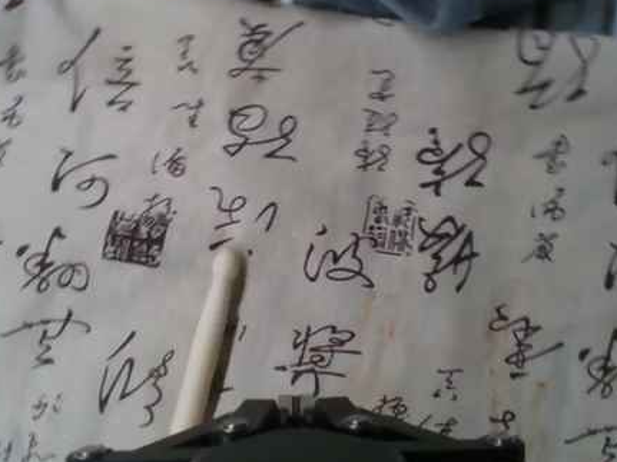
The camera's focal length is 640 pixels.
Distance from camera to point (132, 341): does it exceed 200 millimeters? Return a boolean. true
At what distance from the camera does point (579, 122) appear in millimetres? ~351 millimeters
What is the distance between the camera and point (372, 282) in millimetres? ~348 millimeters
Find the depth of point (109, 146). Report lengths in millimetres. ~358 millimeters
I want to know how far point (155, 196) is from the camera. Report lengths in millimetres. ~354 millimeters
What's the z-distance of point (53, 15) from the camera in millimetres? ~356 millimeters
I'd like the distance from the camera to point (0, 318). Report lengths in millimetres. ~345 millimeters
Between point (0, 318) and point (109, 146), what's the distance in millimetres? ~108 millimeters
